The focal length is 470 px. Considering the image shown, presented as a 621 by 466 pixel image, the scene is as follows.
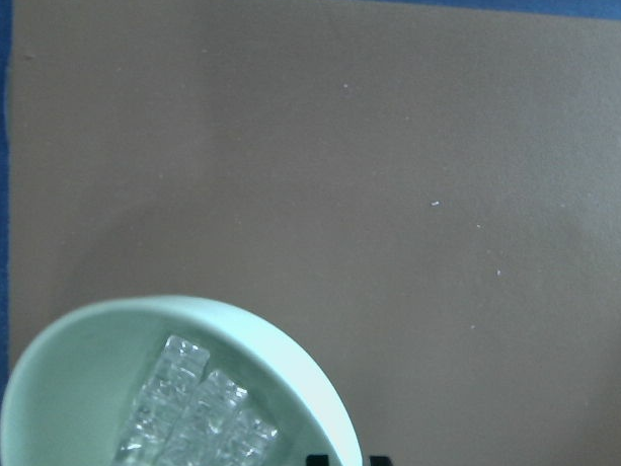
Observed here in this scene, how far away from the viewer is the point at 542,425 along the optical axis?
206mm

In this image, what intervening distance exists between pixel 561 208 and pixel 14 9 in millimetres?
240

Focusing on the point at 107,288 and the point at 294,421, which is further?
the point at 107,288

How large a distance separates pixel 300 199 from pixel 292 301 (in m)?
0.044

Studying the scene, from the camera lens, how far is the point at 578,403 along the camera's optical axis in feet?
0.670

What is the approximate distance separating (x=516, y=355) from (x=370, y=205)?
9.1 cm

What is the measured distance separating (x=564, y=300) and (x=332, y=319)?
0.098 meters

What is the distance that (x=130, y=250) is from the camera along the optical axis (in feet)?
0.663

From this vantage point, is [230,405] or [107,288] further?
[107,288]

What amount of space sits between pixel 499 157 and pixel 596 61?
0.052 m

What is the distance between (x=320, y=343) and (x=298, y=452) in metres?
0.044

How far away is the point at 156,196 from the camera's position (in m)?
0.199

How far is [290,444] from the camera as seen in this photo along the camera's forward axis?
0.185 metres

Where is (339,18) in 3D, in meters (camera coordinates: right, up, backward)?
(0.012, 0.086, -0.187)

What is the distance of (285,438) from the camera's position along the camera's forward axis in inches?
7.27

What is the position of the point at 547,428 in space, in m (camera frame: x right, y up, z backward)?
(0.104, -0.086, -0.206)

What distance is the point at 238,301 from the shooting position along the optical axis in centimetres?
20.3

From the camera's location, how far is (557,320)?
200mm

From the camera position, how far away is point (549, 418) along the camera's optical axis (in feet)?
0.675

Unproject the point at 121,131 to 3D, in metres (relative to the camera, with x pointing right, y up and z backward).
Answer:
(-0.079, 0.043, -0.196)
